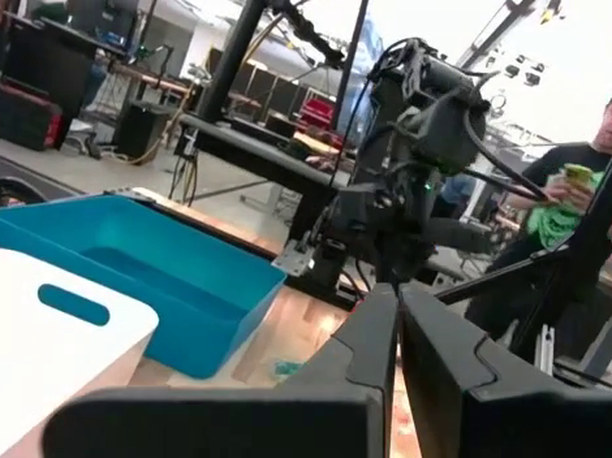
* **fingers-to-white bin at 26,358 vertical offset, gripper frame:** down by 6 inches
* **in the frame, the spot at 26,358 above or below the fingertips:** below
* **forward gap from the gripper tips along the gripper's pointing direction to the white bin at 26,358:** 6 inches
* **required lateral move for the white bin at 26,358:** left
